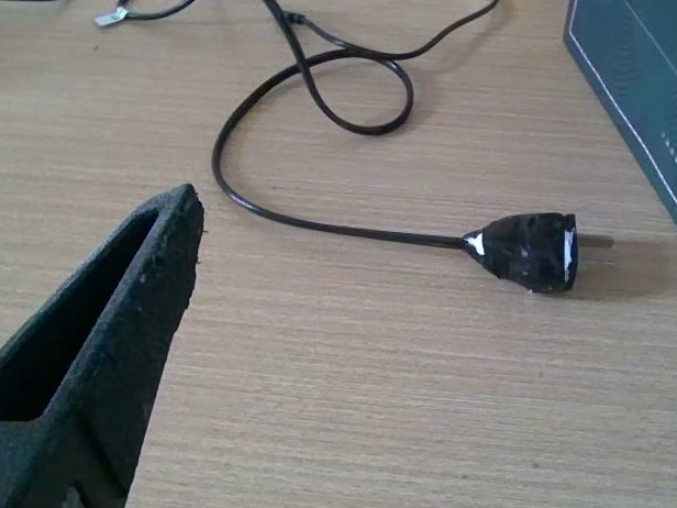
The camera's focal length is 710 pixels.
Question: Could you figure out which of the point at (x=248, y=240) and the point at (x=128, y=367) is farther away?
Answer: the point at (x=248, y=240)

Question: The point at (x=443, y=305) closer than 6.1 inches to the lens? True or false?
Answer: false

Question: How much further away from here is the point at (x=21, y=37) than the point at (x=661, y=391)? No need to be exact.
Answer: 8 inches

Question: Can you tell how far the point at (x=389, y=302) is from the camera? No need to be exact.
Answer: 11 inches

